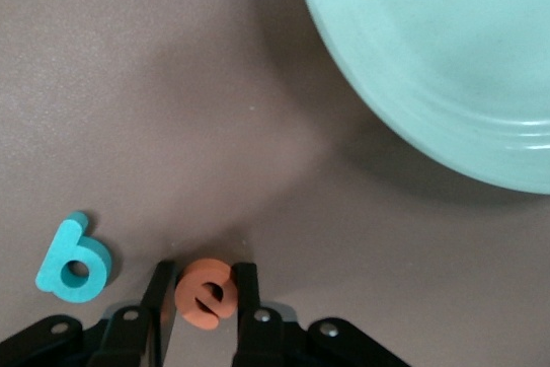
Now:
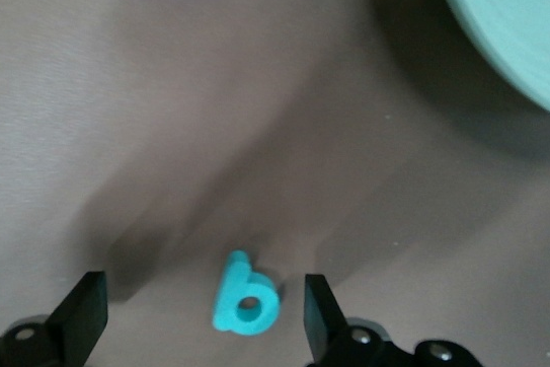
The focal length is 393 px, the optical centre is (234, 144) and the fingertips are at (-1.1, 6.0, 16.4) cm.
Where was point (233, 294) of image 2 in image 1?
[60, 254]
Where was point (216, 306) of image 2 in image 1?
[41, 264]
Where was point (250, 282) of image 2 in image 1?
[79, 245]
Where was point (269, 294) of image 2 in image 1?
[98, 262]
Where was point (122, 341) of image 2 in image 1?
out of view
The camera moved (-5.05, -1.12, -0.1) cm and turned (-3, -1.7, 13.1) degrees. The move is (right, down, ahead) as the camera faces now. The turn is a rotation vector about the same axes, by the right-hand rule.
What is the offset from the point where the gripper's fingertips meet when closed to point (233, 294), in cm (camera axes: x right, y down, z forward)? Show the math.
In image 1: (60, 254)
Lens distortion: small
With the camera's turn undone = (60, 254) rotated by (3, 1.7, -13.1) degrees = (102, 265)
Disparity in x = 102 - 233 = -131 px
Pixels from centre = 102 - 234 = -132 px
Depth = (focal length · move right - pixels from centre · move ahead) / disparity = (393 · (-5.05) - (-132) · (-0.1)) / (-131) = (-1984.65 - 13.2) / (-131) = -1997.85 / (-131) = 15.3 cm
Right of the camera = (x - centre x) · depth / focal length = (233 - 234) · 15.3 / 393 = 0.0 cm
Down from the camera = (y - centre y) · depth / focal length = (294 - 144) · 15.3 / 393 = 5.8 cm
From the fingertips = (right, down, depth) - fingertips = (0.0, 5.8, 15.3) - (-1.1, 6.0, 16.4) = (1.1, -0.2, -1.1) cm
Between the fingers? yes
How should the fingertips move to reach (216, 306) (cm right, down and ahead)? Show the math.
In image 1: (41, 264)
Lens distortion: small
With the camera's turn undone = (41, 264) rotated by (3, 1.7, -13.1) degrees = (87, 278)
Disparity in x = 87 - 216 = -129 px
Pixels from centre = 87 - 234 = -147 px
Depth = (focal length · move right - pixels from centre · move ahead) / disparity = (393 · (-5.05) - (-147) · (-0.1)) / (-129) = (-1984.65 - 14.7) / (-129) = -1999.35 / (-129) = 15.5 cm
Right of the camera = (x - centre x) · depth / focal length = (216 - 234) · 15.5 / 393 = -0.7 cm
Down from the camera = (y - centre y) · depth / focal length = (306 - 144) · 15.5 / 393 = 6.4 cm
From the fingertips = (right, down, depth) - fingertips = (-0.7, 6.4, 15.5) - (-1.1, 6.0, 16.4) = (0.4, 0.4, -0.9) cm
Between the fingers? yes
